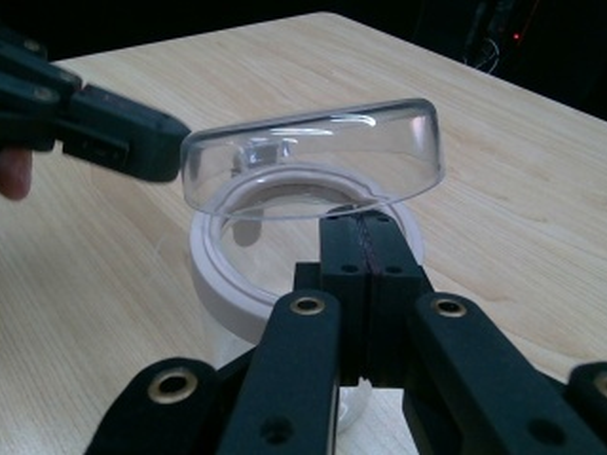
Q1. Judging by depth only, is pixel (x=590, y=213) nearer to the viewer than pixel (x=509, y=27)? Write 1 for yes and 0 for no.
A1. 1

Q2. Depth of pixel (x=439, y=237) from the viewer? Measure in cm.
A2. 28.0 cm

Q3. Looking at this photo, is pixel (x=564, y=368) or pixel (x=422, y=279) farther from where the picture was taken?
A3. Pixel (x=564, y=368)

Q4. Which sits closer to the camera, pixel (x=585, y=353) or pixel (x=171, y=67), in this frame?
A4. Pixel (x=585, y=353)

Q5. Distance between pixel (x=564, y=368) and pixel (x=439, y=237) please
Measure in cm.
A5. 10.6 cm

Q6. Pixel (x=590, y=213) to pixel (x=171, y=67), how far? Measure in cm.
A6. 42.7 cm

